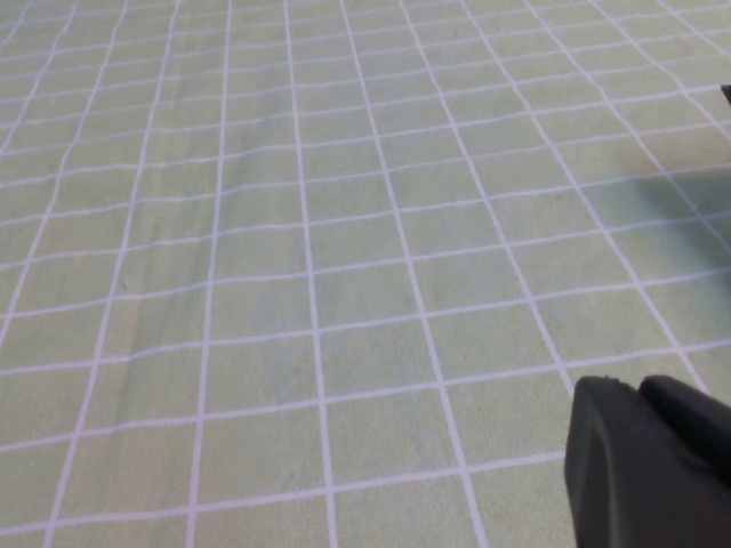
please estimate depth for pixel <78, 185>
[1] 42 cm
[2] 77 cm
[3] 22 cm
1
Which is at a greater distance from the camera, pixel <641, 242> or pixel <636, 459>?
[1] pixel <641, 242>
[2] pixel <636, 459>
1
Which is nearest the camera out of pixel <117, 48> and pixel <533, 58>?
[1] pixel <117, 48>
[2] pixel <533, 58>
2
Depth to pixel <441, 357>, please.
[1] 18 cm
[2] 12 cm
[3] 28 cm
3
At what distance from the camera does pixel <356, 386> appear?
[1] 28 cm
[2] 13 cm
1
What distance separates pixel <533, 58> from pixel <117, 48>?
[1] 33 cm
[2] 82 cm
[3] 21 cm
[4] 52 cm
1
